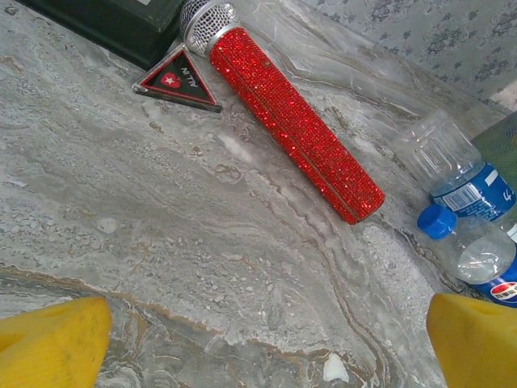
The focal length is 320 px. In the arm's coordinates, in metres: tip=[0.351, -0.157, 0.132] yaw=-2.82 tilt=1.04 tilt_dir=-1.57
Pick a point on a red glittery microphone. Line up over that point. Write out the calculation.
Red glittery microphone: pixel (212, 32)
Where the gripper would land: (174, 341)
Gap right in the image ≈ -0.012 m, ignoring height (the point only appears right of the landing spot because of the viewpoint)
Gap up in the image ≈ 0.217 m
Image right, in the arm's axes = (cos(yaw), sin(yaw)) = (cos(-2.82), sin(-2.82)) = (-0.949, -0.316)
Image up, in the arm's axes = (-sin(yaw), cos(yaw)) = (0.316, -0.949)
Move = gap right × image right + gap up × image up = -0.012 × (-0.949, -0.316) + 0.217 × (0.316, -0.949) = (0.080, -0.202) m
New position = tip + move = (0.351, -0.157) + (0.080, -0.202) = (0.431, -0.359) m
Length of the move = √(0.080² + (-0.202)²) = 0.217 m
Lined up before moving (within 0.02 m)? 0.217 ≥ 0.02, so no
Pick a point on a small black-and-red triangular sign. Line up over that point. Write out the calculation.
Small black-and-red triangular sign: pixel (174, 81)
Where the gripper would land: (174, 341)
Gap right in the image ≈ -0.030 m
Gap up in the image ≈ 0.185 m
Image right, in the arm's axes = (cos(yaw), sin(yaw)) = (cos(-2.82), sin(-2.82)) = (-0.949, -0.316)
Image up, in the arm's axes = (-sin(yaw), cos(yaw)) = (0.316, -0.949)
Move = gap right × image right + gap up × image up = -0.030 × (-0.949, -0.316) + 0.185 × (0.316, -0.949) = (0.087, -0.166) m
New position = tip + move = (0.351, -0.157) + (0.087, -0.166) = (0.438, -0.323) m
Length of the move = √(0.087² + (-0.166)²) = 0.187 m
Lined up before moving (within 0.02 m)? 0.187 ≥ 0.02, so no
